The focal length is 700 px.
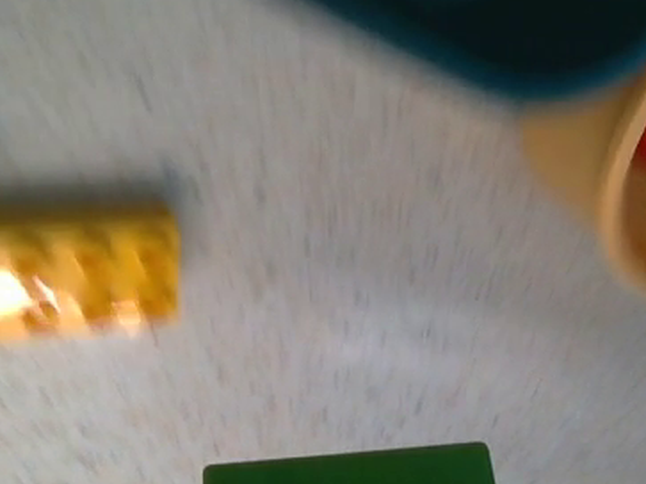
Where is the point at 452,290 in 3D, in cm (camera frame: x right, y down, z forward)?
(5.3, 2.0, 27.7)

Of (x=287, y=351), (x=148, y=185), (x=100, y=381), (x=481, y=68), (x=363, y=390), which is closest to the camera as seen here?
(x=481, y=68)

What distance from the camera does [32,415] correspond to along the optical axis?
231mm

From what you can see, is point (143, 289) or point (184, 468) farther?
point (184, 468)

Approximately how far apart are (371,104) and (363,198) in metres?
0.03

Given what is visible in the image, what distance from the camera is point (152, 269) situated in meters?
0.20

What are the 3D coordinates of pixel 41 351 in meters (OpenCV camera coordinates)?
(-0.090, 0.035, 0.222)

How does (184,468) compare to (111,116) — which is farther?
(184,468)

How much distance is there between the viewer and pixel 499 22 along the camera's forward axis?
199mm

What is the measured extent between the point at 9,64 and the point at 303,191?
92 millimetres

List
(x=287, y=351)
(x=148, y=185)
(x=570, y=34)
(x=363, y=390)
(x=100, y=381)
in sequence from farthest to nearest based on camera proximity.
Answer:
(x=363, y=390) → (x=287, y=351) → (x=100, y=381) → (x=148, y=185) → (x=570, y=34)

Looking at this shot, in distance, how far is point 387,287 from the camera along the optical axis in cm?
26.4

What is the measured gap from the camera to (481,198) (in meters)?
0.26

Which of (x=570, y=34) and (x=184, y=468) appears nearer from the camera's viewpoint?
(x=570, y=34)

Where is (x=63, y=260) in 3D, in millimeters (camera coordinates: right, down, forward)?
(-70, 5, 191)

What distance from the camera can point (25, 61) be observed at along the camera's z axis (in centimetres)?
18.4

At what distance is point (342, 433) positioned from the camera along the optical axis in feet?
0.96

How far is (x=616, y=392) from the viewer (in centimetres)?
35.9

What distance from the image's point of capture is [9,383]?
0.22 metres

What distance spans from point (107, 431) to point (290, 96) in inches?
5.27

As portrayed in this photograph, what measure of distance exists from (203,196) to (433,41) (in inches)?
3.71

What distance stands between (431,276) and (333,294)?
0.04 metres

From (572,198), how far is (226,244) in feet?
0.37
